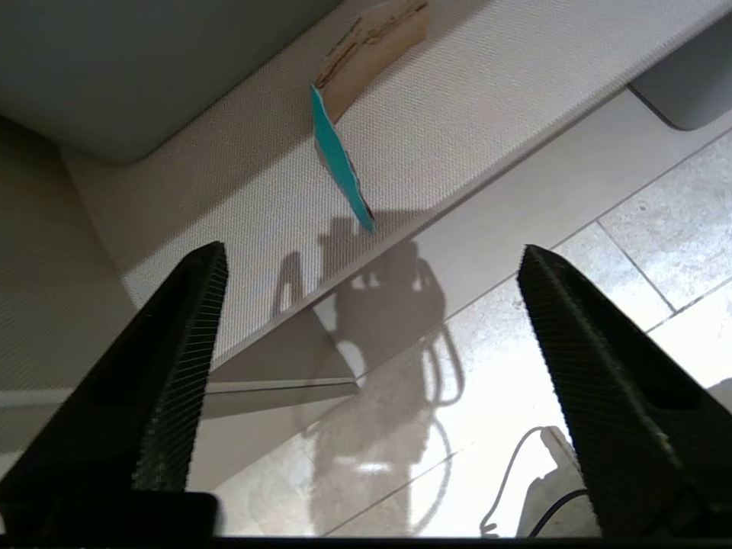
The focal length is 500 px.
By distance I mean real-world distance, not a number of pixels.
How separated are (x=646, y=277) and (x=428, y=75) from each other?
0.477 m

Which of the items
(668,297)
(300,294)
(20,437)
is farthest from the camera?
(668,297)

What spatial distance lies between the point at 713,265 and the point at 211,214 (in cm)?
60.2

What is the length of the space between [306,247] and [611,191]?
0.488m

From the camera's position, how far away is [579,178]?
60.0 centimetres

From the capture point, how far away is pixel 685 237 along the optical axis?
607 millimetres

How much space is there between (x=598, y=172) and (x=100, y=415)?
2.065ft

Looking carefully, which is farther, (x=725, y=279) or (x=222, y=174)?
(x=725, y=279)

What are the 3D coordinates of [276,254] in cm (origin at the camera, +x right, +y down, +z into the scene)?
(-4.3, -0.9, 23.1)

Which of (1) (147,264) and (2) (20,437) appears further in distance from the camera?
(1) (147,264)

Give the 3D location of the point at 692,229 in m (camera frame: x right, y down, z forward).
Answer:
(0.384, -0.053, 0.608)

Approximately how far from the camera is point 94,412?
71mm

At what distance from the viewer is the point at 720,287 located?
1.978ft

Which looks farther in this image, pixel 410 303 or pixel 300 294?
pixel 410 303

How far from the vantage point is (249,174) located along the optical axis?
0.239m

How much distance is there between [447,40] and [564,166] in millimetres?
413

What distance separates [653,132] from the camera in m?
0.599

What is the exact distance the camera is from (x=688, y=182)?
0.615 metres

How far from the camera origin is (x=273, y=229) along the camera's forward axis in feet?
0.766

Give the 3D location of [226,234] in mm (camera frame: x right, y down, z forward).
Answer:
(-68, -19, 236)

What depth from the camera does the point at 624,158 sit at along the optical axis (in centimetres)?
59.9

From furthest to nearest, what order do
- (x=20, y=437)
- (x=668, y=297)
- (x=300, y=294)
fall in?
1. (x=668, y=297)
2. (x=300, y=294)
3. (x=20, y=437)
